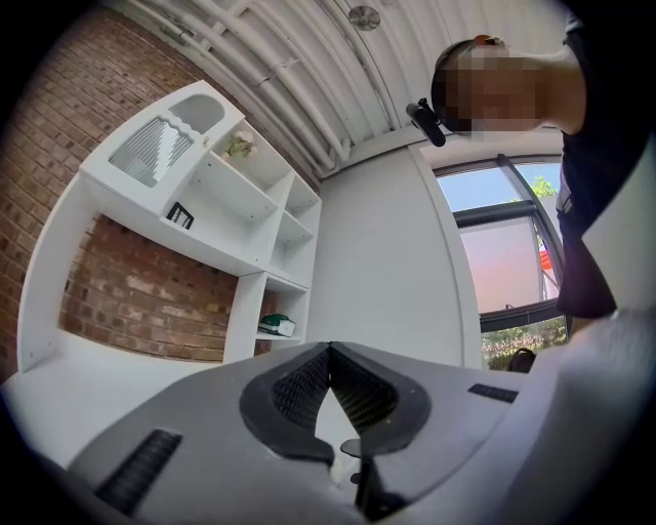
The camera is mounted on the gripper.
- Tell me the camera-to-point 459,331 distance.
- 25.0 inches.
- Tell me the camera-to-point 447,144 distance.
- 43.8 inches.
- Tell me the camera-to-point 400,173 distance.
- 49.2 inches.
